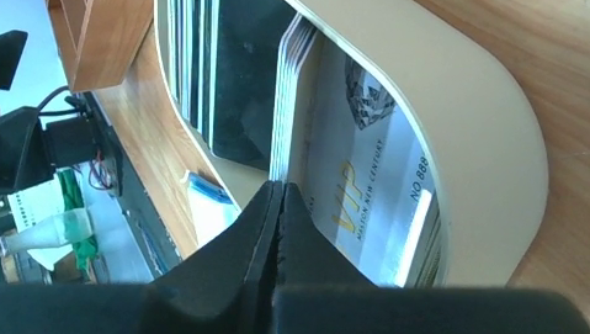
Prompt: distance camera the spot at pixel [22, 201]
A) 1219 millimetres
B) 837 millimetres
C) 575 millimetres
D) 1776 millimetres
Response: A) 1219 millimetres

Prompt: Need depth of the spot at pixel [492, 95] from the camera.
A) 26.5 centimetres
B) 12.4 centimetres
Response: B) 12.4 centimetres

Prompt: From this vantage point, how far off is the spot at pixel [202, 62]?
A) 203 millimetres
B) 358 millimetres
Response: A) 203 millimetres

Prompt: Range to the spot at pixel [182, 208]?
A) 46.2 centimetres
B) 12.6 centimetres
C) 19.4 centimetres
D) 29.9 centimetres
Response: A) 46.2 centimetres

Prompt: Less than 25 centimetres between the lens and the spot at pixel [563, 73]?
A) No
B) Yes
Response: B) Yes

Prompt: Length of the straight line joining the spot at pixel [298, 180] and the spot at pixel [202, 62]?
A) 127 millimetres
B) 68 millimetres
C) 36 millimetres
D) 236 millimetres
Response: B) 68 millimetres

